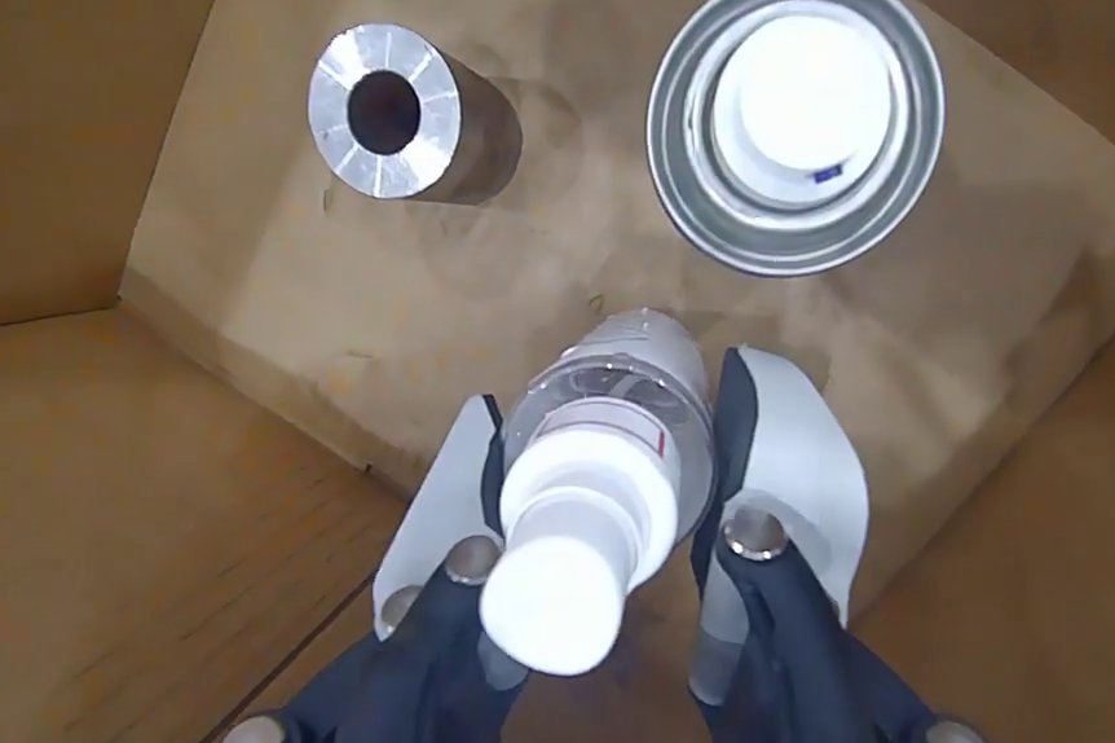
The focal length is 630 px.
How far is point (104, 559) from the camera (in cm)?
15.3
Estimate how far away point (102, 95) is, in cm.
18.4
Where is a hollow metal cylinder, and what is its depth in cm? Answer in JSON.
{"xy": [387, 110], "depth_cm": 15.3}
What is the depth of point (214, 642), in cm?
15.4
